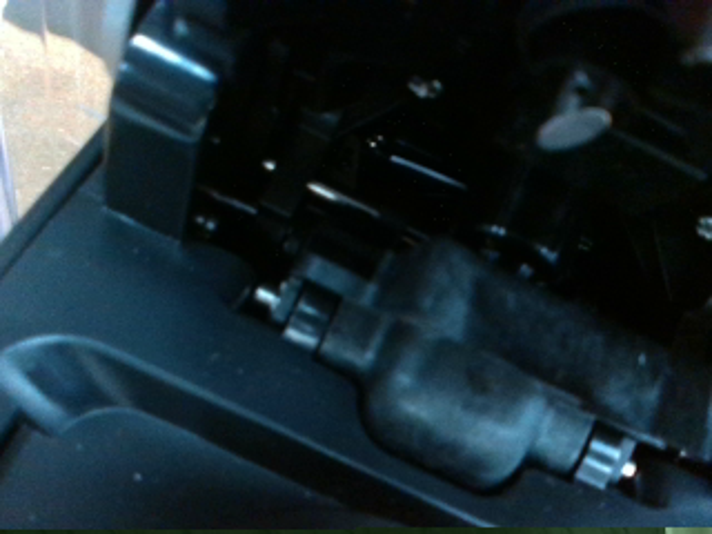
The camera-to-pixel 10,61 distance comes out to 206 mm.
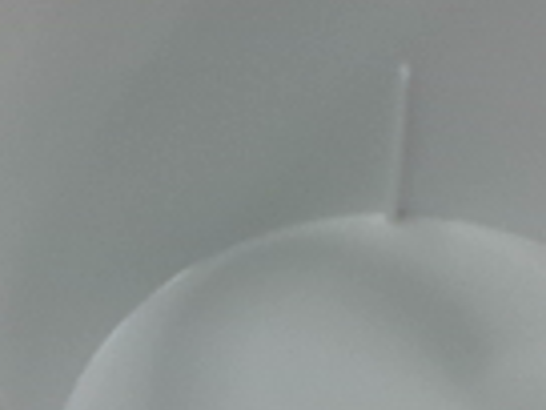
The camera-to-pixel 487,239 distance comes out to 118 mm.
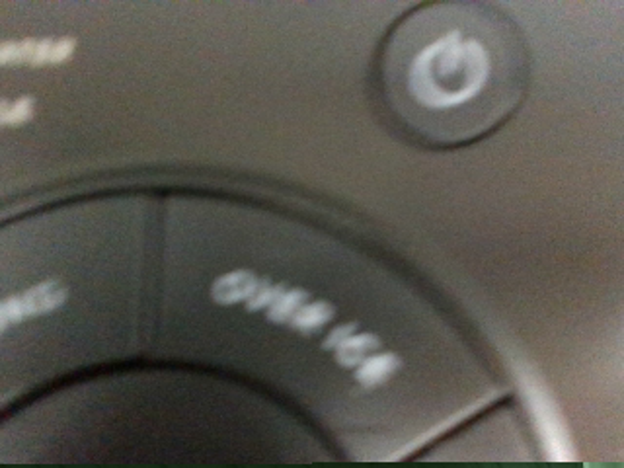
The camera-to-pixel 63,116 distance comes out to 50 mm.
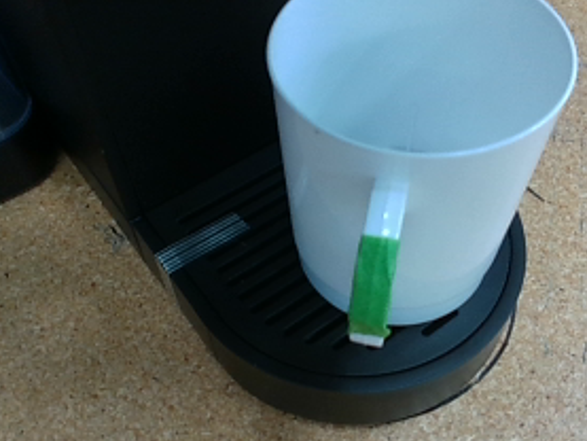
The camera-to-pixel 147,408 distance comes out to 220 mm.
